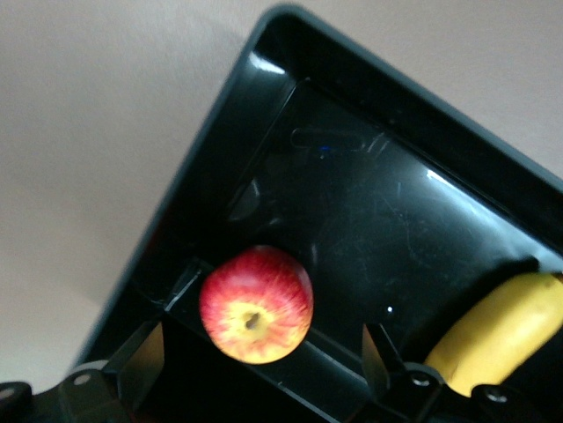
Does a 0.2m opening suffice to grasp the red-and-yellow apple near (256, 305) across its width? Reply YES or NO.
YES
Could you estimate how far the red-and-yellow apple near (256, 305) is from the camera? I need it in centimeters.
20.3cm
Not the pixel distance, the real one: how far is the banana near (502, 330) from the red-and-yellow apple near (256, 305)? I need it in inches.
6.2in
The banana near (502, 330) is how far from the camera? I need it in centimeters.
21.6cm
